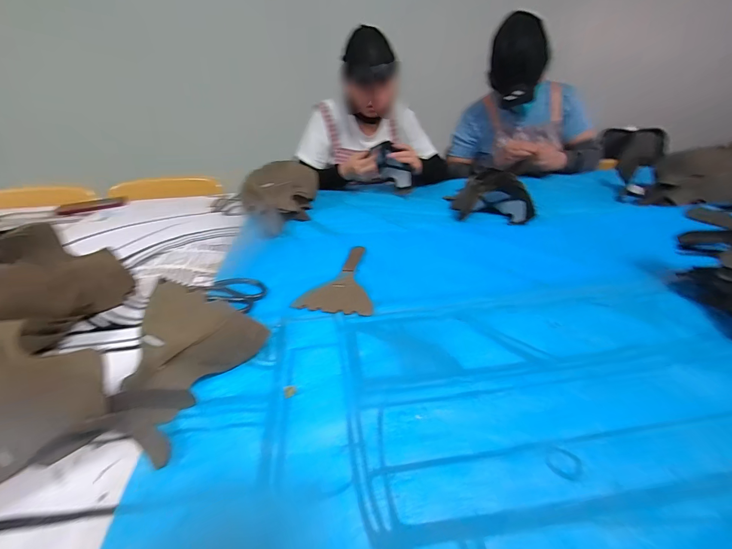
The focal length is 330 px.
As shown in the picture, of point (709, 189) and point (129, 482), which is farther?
point (709, 189)

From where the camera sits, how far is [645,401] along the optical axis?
1.081 ft

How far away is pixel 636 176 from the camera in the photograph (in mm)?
705

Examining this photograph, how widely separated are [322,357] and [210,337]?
0.427 ft

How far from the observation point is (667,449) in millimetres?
292

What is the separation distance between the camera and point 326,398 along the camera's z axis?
350 mm

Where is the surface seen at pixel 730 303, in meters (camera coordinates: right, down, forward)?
(0.441, 0.035, 0.396)

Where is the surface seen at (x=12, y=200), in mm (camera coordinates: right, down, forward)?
(-1015, -211, 939)

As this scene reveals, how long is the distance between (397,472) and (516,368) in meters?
0.186

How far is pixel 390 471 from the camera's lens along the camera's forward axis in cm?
28.7

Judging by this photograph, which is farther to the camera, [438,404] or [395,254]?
[395,254]

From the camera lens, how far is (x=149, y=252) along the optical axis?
66.5 centimetres

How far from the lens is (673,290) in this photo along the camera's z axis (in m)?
0.462

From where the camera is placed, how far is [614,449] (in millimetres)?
295

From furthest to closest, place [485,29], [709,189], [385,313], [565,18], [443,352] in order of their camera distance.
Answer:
1. [485,29]
2. [565,18]
3. [709,189]
4. [385,313]
5. [443,352]

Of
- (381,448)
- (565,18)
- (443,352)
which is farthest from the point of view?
(565,18)

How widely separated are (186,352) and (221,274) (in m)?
0.254

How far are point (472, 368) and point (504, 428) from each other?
0.249ft

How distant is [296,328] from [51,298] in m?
0.304

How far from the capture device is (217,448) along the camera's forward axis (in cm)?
30.0

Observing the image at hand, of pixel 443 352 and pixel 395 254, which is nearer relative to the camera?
pixel 443 352

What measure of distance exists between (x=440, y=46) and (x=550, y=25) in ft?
1.886

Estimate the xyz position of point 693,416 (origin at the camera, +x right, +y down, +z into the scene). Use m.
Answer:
(0.316, 0.136, 0.315)
